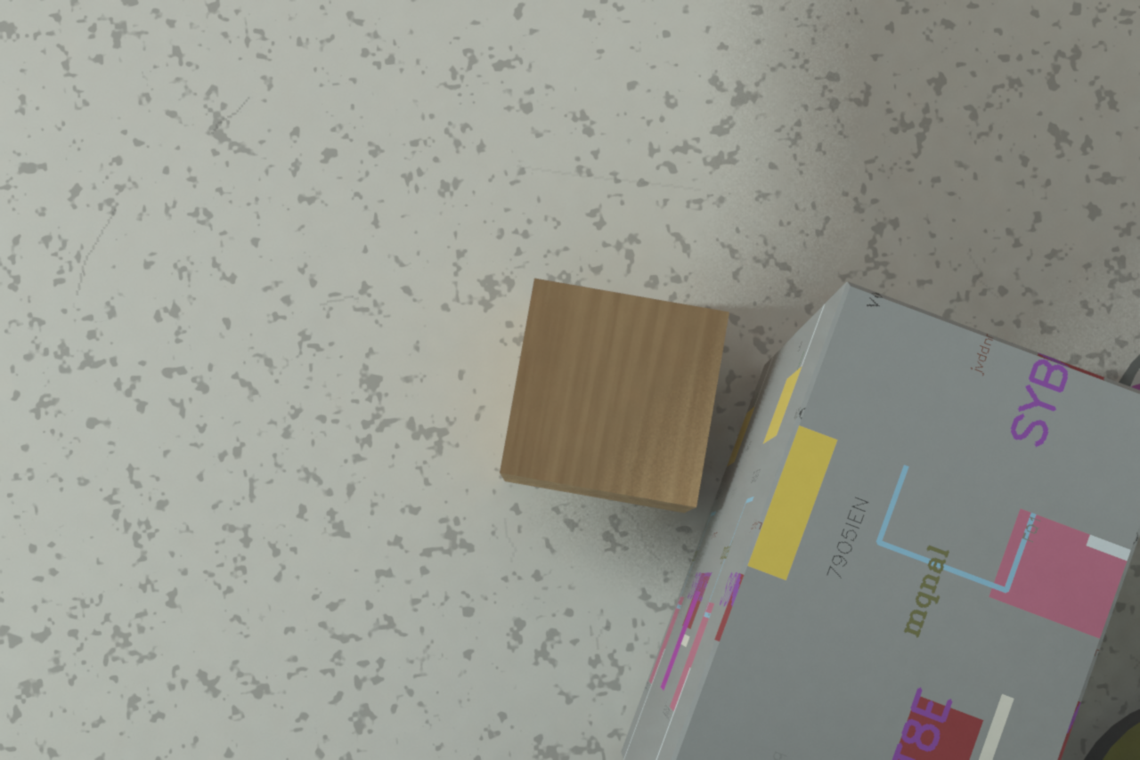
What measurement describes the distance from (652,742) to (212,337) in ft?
0.56

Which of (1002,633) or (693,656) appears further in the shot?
(693,656)

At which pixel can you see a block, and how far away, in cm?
(614,396), 47.6 cm

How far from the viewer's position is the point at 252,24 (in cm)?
53.1

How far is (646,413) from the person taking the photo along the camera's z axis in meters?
0.47

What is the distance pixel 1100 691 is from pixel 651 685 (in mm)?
117

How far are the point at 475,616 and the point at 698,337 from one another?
9.7 cm

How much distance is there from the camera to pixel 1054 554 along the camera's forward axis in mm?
366

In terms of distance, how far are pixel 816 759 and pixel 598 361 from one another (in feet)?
0.46

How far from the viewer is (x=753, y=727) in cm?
36.3

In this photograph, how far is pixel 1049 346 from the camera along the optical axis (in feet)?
1.72

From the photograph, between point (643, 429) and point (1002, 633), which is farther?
point (643, 429)

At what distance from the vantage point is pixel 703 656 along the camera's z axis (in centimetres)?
37.7

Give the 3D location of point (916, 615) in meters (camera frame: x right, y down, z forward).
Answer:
(0.062, 0.042, 0.365)

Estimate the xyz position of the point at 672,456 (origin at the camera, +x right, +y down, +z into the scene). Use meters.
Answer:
(0.024, 0.018, 0.474)

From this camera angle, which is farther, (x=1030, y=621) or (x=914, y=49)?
(x=914, y=49)

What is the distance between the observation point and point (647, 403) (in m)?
0.48

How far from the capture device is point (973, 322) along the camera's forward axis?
20.65 inches
